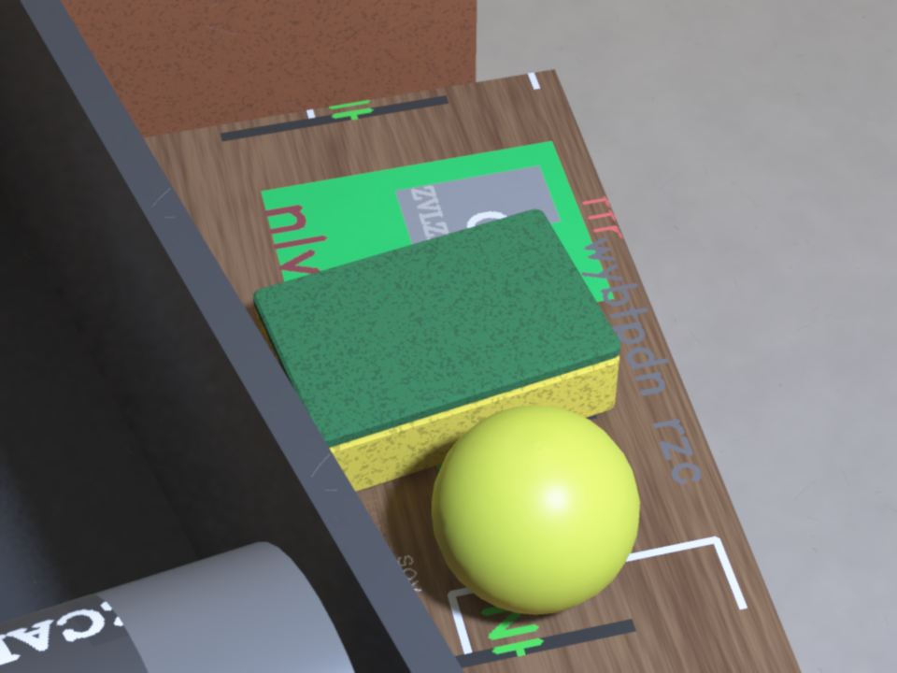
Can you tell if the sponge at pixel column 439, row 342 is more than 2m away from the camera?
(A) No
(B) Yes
A

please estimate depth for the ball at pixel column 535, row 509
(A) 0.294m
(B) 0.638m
B

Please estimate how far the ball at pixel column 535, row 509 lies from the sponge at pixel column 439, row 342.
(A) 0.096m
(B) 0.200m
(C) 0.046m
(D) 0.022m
A

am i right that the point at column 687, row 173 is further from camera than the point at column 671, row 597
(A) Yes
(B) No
A

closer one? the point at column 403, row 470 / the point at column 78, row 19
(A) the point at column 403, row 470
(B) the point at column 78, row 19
A

